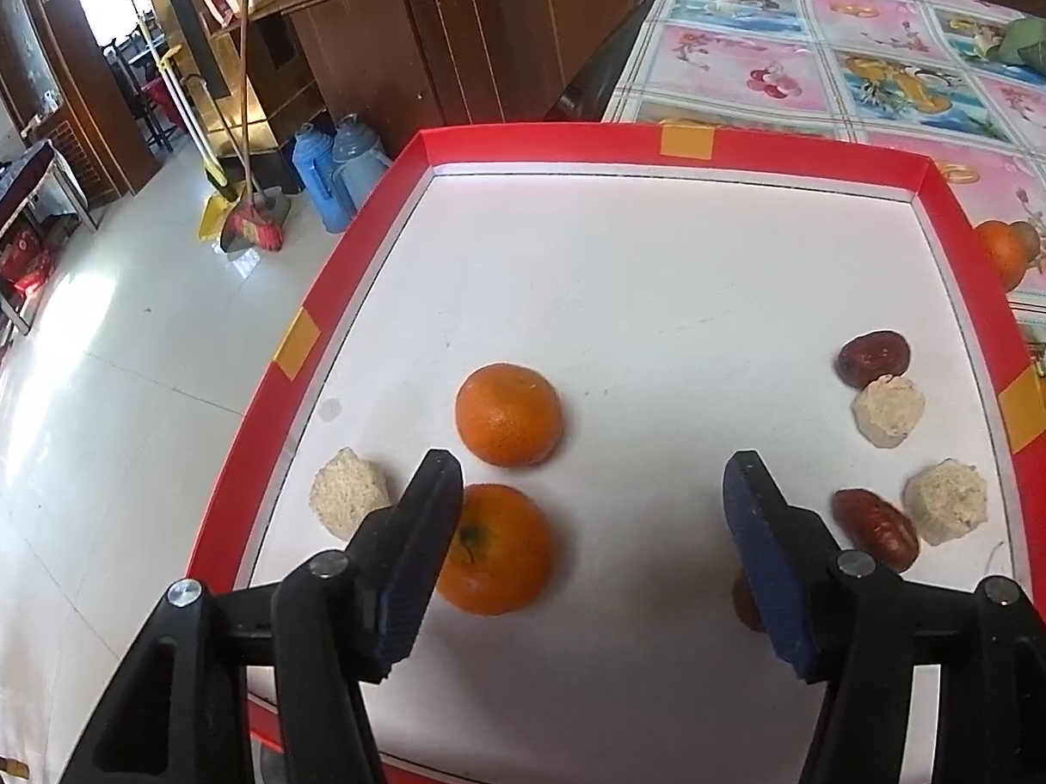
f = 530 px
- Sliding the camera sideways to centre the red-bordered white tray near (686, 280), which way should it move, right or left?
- right
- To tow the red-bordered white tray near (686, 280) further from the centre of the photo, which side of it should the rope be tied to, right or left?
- right
